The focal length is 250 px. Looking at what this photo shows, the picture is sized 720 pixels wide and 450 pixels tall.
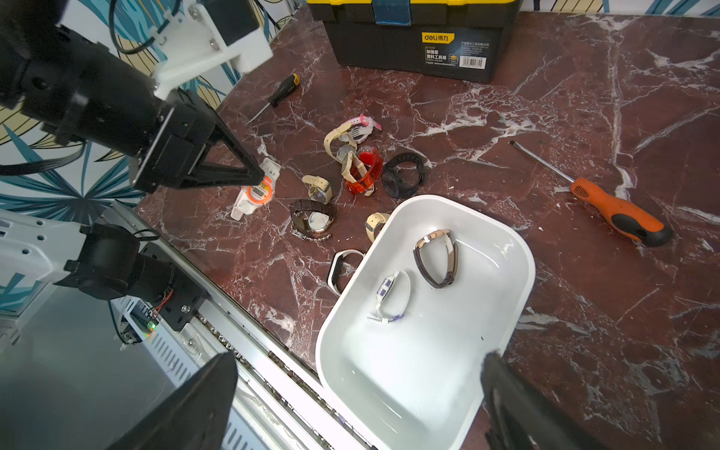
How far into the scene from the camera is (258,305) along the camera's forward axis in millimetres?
398

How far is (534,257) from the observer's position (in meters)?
0.32

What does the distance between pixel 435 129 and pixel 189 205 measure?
512mm

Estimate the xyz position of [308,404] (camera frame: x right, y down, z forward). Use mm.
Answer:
(-58, 218, 323)

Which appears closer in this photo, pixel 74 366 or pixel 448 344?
pixel 448 344

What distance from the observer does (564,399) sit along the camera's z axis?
0.26 metres

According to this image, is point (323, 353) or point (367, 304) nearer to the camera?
point (323, 353)

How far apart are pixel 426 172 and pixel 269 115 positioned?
1.271 ft

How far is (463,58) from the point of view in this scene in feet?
1.39

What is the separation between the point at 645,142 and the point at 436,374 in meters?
0.40

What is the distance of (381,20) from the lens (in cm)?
42.6

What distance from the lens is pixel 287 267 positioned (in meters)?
0.41

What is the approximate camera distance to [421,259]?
0.35m

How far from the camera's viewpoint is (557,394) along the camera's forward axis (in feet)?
0.86

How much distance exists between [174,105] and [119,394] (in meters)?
0.47

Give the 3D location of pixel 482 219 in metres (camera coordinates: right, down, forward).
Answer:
(0.149, -0.002, 0.292)

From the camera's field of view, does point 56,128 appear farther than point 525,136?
No

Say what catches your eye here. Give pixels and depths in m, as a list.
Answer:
- brown-strapped watch (435, 257): 0.347 m
- small white watch (389, 295): 0.342 m
